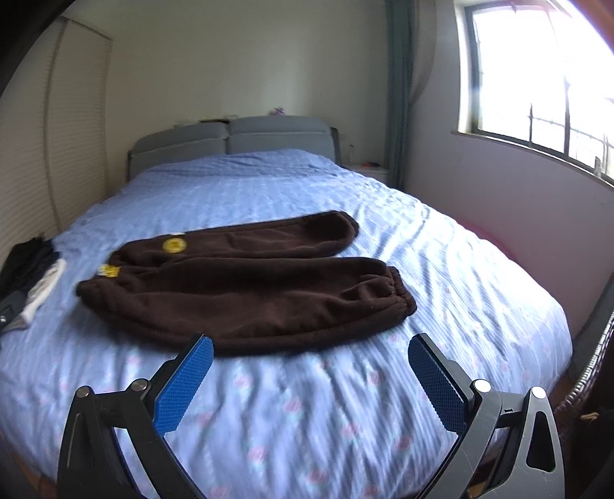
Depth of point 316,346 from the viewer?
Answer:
0.287 m
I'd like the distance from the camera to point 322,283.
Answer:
0.365 m
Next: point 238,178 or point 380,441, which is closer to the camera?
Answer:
point 380,441
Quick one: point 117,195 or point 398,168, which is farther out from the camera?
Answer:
point 398,168
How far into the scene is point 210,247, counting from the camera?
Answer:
0.453 m
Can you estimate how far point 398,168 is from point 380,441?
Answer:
2.263 m
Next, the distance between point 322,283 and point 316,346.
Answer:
0.108 m
